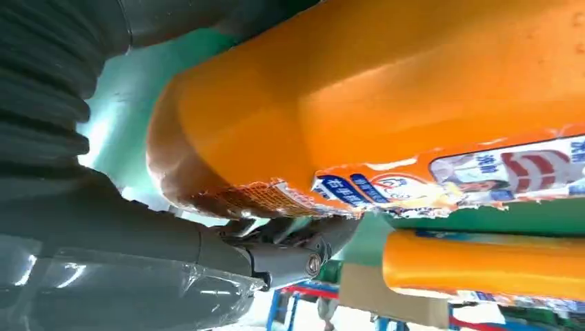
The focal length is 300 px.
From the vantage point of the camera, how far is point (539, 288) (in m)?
0.25

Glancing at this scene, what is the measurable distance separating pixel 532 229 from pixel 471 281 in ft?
0.26

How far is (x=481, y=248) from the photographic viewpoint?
0.935ft

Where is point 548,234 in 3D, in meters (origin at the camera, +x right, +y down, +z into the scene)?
(0.244, 0.064, 0.281)

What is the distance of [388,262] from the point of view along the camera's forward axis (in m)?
0.32

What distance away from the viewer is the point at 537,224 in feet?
0.87

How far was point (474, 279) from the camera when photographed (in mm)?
277

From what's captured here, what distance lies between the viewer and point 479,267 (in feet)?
0.91

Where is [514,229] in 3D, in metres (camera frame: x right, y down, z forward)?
(0.218, 0.061, 0.291)

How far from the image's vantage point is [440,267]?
0.29 metres

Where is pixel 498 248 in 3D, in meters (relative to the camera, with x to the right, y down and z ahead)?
(0.194, 0.077, 0.279)

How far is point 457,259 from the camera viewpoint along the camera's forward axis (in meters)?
0.29

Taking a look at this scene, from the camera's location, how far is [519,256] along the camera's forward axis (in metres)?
0.27
